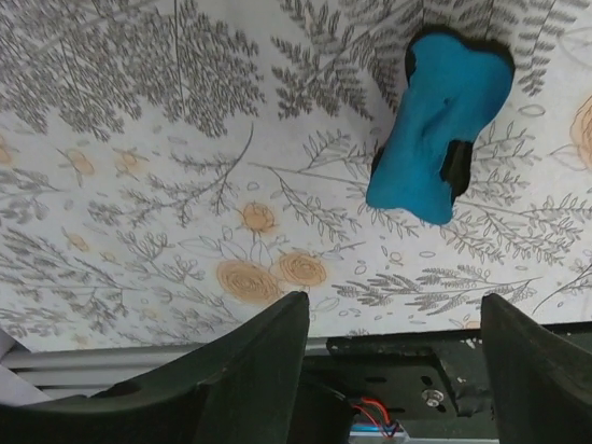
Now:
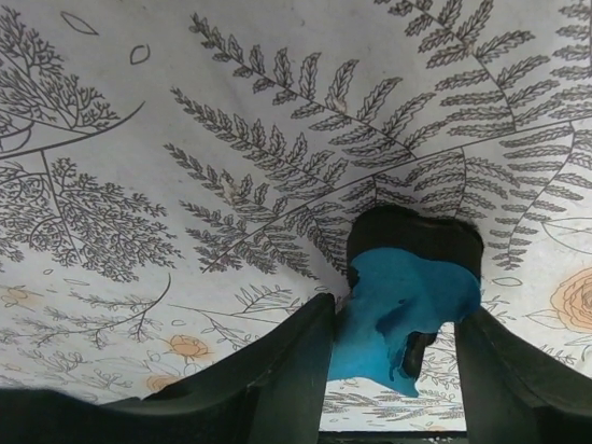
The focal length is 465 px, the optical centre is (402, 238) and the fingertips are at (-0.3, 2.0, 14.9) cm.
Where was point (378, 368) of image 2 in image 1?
[419, 194]
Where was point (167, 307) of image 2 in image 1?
[246, 166]
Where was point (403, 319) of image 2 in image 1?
[446, 120]
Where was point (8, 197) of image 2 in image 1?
[141, 45]
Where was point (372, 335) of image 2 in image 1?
[417, 147]
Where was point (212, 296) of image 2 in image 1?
[284, 149]
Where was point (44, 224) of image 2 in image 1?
[163, 73]
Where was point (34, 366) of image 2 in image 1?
[126, 255]
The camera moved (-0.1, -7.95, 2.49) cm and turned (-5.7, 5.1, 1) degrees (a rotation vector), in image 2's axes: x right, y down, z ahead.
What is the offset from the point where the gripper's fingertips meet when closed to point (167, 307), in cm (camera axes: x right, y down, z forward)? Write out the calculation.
In image 1: (246, 166)
Lens distortion: small
With the camera's turn undone = (246, 166) rotated by (5.7, -5.1, -1) degrees = (193, 118)
Shift in y = 118 − 307 = -189 px
Pixels from centre = 118 − 238 = -120 px
Depth = (focal length × move down − pixels from centre × move ahead) ÷ shift = (465 × (-7.95) − (-120) × 2.49) ÷ (-189) = (-3696.75 − (-298.8)) ÷ (-189) = -3397.95 ÷ (-189) = 18.0 cm
Right of the camera = (x − centre x) × depth ÷ focal length = (167 − 402) × 18.0 ÷ 465 = -9.1 cm
Down from the camera = (y − centre y) × depth ÷ focal length = (307 − 238) × 18.0 ÷ 465 = 2.7 cm
Offset = (right, down, depth) − fingertips = (-9.1, 2.7, 18.0) − (-0.3, 2.0, 14.9) = (-8.8, 0.7, 3.1) cm
Between the fingers? no
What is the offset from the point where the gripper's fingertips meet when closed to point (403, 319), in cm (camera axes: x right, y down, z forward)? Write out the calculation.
In image 1: (446, 120)
Lens distortion: small
With the camera's turn undone = (446, 120) rotated by (5.7, -5.1, -1) degrees = (403, 70)
Shift in y = 70 − 319 = -249 px
Pixels from centre = 70 − 238 = -168 px
Depth = (focal length × move down − pixels from centre × move ahead) ÷ shift = (465 × (-7.95) − (-168) × 2.49) ÷ (-249) = (-3696.75 − (-418.32)) ÷ (-249) = -3278.43 ÷ (-249) = 13.2 cm
Right of the camera = (x − centre x) × depth ÷ focal length = (403 − 402) × 13.2 ÷ 465 = 0.0 cm
Down from the camera = (y − centre y) × depth ÷ focal length = (319 − 238) × 13.2 ÷ 465 = 2.3 cm
Offset = (right, down, depth) − fingertips = (0.0, 2.3, 13.2) − (-0.3, 2.0, 14.9) = (0.3, 0.3, -1.7) cm
Between the fingers? maybe
